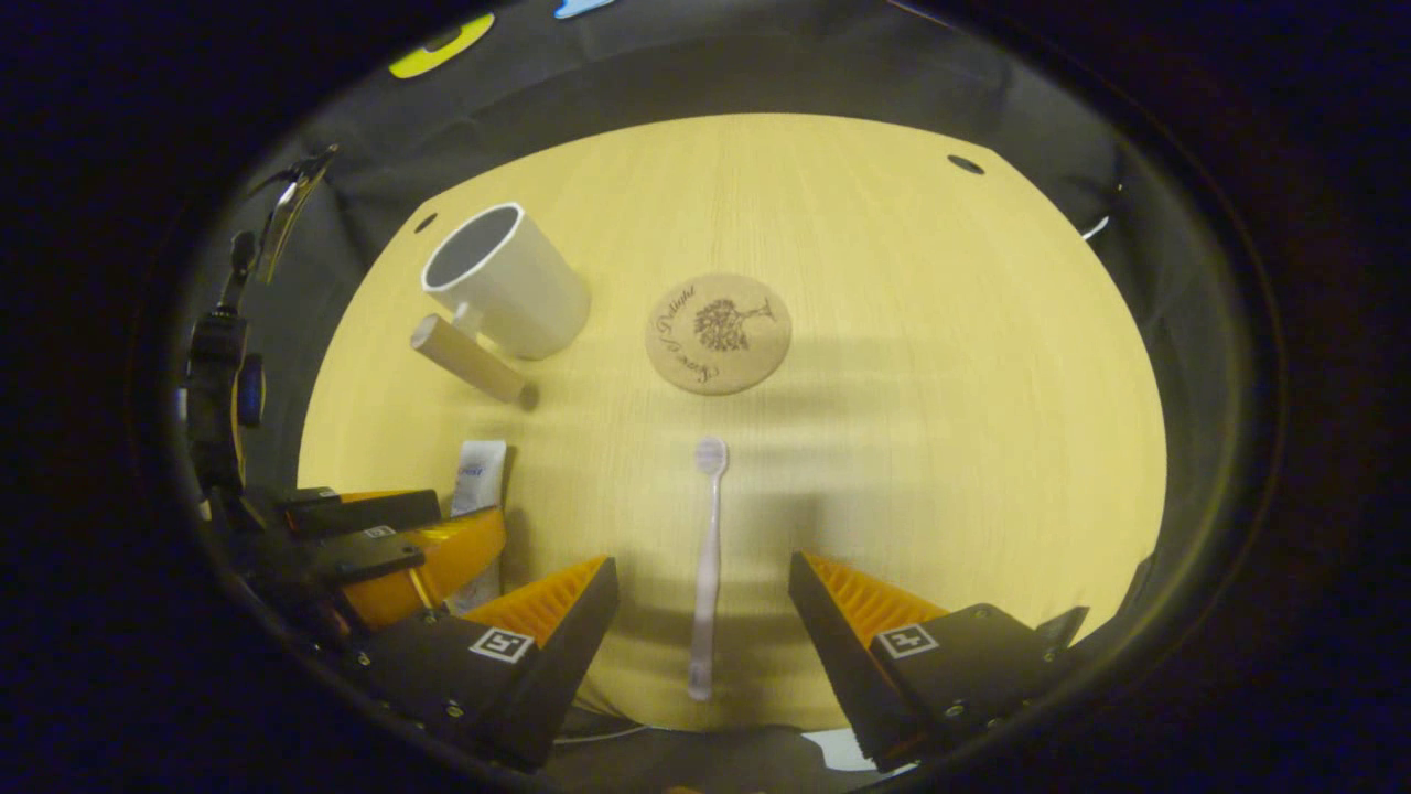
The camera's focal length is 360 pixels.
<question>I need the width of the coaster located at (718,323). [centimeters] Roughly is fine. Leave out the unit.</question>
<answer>9</answer>
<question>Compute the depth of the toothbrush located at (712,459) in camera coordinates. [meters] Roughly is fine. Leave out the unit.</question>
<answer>0.19</answer>
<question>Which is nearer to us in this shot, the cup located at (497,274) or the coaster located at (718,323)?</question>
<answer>cup</answer>
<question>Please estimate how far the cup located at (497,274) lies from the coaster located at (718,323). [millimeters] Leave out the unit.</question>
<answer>133</answer>
